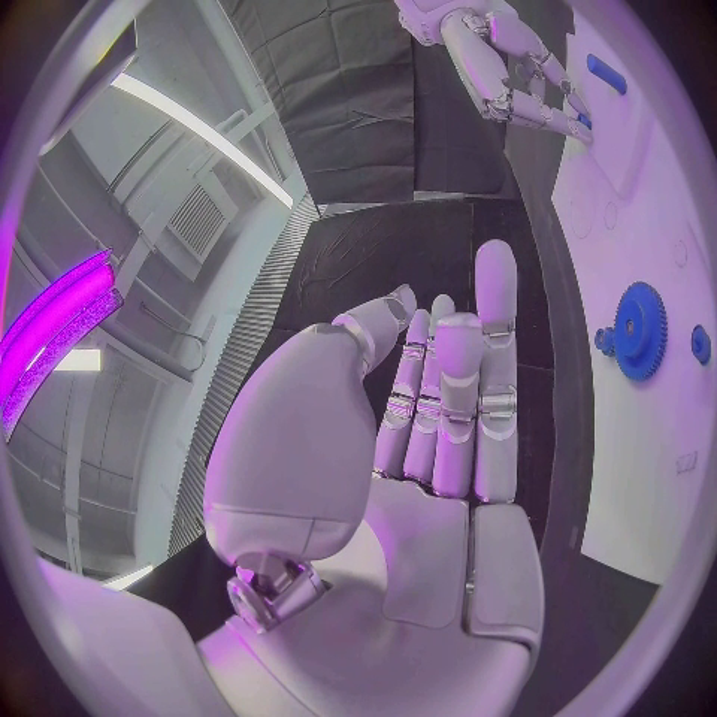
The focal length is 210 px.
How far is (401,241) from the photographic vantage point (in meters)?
1.001

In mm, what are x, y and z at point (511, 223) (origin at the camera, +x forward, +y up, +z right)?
(787, 563, 766)

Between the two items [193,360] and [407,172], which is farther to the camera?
[193,360]

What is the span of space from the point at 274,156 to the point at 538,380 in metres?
2.879

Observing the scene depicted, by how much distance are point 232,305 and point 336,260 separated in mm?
1019

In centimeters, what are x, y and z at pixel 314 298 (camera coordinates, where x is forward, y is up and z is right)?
(111.0, 28.3, -27.0)

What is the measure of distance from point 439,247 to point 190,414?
6.452 feet

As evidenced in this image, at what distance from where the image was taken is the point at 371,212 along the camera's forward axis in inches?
46.22

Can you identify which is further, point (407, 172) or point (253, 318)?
point (253, 318)

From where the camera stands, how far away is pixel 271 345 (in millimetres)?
1117

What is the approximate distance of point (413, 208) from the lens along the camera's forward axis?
1050 mm

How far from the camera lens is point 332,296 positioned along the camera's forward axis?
1.057 m

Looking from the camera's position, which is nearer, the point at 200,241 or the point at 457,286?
the point at 457,286

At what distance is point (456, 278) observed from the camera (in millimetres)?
814

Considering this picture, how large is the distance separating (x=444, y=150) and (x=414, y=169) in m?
0.187

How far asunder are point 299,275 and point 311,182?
502 millimetres

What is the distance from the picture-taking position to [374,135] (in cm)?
77.5

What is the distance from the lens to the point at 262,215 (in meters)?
1.765

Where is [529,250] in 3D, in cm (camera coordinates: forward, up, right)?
(71.7, 41.8, 79.3)

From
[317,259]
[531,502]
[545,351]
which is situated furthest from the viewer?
[317,259]

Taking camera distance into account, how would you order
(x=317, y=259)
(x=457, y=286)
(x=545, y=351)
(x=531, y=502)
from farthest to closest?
(x=317, y=259) > (x=457, y=286) > (x=545, y=351) > (x=531, y=502)

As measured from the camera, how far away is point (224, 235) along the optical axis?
173.3 centimetres

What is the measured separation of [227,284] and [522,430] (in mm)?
2190
